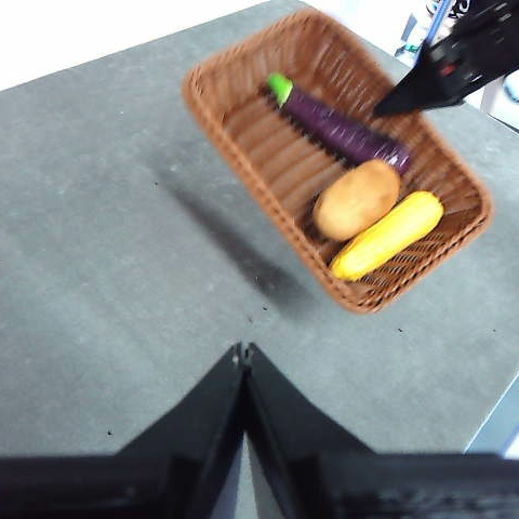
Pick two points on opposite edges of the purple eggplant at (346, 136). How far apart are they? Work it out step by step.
True span ≈ 17.2 cm
Opposite edges: (275, 94), (404, 170)
Span in pixels = √((404 − 275)² + (170 − 94)²) = 150 px
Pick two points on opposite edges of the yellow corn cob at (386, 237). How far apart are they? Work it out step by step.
True span ≈ 3.7 cm
Opposite edges: (375, 223), (398, 252)
Span in pixels = √((398 − 375)² + (252 − 223)²) = 37 px
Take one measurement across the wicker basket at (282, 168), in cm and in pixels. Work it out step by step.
True span ≈ 30.2 cm
Opposite edges: (248, 38), (429, 269)
Span in pixels = √((429 − 248)² + (269 − 38)²) = 293 px
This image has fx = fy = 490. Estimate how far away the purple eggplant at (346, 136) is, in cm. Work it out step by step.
Depth = focal length × true span / span in pixels = 490 × 17.2 / 150 = 56.2 cm
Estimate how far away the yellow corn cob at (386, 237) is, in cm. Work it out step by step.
Depth = focal length × true span / span in pixels = 490 × 3.7 / 37 = 49.0 cm
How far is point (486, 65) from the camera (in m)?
0.40
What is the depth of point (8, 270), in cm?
56.7
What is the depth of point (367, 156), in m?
0.53
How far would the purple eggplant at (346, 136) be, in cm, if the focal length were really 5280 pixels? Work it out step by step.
Depth = focal length × true span / span in pixels = 5280 × 17.2 / 150 = 605.4 cm
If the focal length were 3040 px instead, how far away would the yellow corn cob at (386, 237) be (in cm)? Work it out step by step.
Depth = focal length × true span / span in pixels = 3040 × 3.7 / 37 = 304.0 cm
